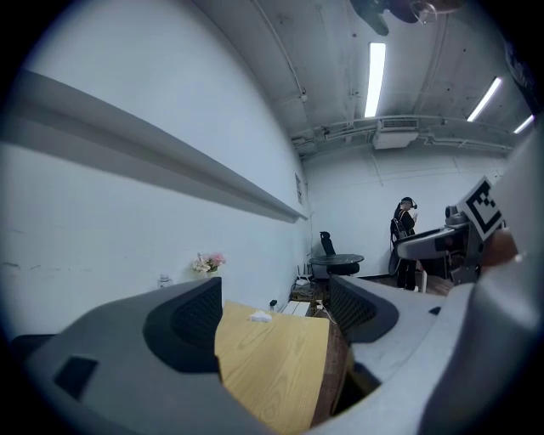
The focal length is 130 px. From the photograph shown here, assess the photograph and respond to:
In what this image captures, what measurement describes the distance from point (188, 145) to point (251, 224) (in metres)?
0.772

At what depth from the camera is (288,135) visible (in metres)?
2.359

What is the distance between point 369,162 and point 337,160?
77.2 cm

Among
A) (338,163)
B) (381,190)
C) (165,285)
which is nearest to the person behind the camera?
(165,285)

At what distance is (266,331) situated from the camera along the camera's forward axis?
1.256ft

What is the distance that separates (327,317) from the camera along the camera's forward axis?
131.1 cm

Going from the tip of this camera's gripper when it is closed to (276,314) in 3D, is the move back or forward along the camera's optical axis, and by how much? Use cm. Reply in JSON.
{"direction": "forward", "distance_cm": 38.6}

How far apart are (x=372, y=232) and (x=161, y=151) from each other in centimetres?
327.7

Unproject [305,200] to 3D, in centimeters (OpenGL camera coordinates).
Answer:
(69.3, 31.9, -280.8)

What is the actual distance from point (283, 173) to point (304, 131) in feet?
4.498

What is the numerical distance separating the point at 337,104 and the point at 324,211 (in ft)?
7.211

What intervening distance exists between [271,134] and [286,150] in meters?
0.565

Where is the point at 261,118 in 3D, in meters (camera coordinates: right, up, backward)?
(-0.144, 1.060, -1.207)

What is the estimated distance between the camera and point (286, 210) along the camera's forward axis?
73.04 inches

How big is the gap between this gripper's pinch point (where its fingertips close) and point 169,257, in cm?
60.2

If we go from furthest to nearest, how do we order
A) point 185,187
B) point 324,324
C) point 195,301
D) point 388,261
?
1. point 388,261
2. point 185,187
3. point 324,324
4. point 195,301

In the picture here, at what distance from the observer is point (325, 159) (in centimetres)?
301.2

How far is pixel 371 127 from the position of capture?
2.015 metres

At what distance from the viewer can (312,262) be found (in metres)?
1.669

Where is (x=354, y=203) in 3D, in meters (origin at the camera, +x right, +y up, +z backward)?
(1.765, 0.261, -2.585)

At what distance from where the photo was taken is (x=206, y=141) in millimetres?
528

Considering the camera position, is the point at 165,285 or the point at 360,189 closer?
the point at 165,285

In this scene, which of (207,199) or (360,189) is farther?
(360,189)

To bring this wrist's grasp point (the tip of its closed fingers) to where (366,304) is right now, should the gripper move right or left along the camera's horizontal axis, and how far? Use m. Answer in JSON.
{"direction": "right", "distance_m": 0.037}

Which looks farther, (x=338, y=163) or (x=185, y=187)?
(x=338, y=163)

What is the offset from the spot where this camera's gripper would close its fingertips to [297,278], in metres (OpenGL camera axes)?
(0.384, -1.008, -1.900)

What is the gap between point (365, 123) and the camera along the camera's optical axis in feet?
6.572
